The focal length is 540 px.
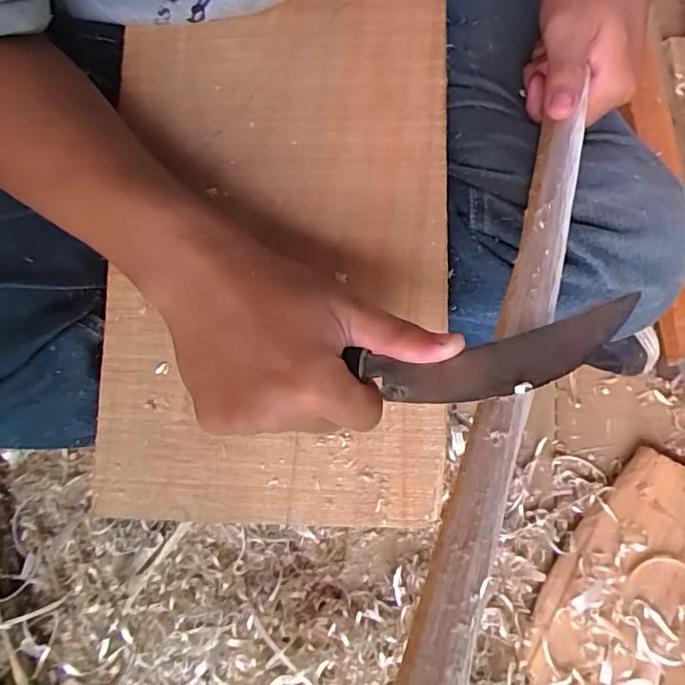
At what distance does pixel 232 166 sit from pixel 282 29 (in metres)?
0.091

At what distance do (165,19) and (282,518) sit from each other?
0.301 meters

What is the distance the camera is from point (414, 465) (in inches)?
11.73

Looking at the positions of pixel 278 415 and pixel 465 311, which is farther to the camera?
pixel 465 311

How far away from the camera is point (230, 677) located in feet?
1.477

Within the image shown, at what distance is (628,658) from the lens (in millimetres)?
445

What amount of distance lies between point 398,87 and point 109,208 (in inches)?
7.07

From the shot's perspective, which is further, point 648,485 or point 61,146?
point 648,485

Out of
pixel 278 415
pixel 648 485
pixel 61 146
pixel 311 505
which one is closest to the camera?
pixel 278 415

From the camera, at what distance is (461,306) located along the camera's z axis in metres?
0.323

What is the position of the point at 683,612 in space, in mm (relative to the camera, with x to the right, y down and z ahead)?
(274, 214, 461)

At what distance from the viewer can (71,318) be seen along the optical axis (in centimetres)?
30.8

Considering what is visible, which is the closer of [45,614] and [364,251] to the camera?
[364,251]

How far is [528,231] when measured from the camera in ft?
0.855

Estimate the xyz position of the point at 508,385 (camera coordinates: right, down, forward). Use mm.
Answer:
(65, 16, 215)

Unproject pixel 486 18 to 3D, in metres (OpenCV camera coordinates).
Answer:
(0.098, -0.221, 0.348)

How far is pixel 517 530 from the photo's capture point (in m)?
0.471

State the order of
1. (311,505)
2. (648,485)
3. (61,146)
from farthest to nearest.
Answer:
1. (648,485)
2. (311,505)
3. (61,146)

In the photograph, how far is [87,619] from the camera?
0.445 metres

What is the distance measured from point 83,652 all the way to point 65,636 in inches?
0.80

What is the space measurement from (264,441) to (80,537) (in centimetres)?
25.2

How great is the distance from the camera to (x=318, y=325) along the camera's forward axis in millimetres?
228

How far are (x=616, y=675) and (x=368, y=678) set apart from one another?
0.191m
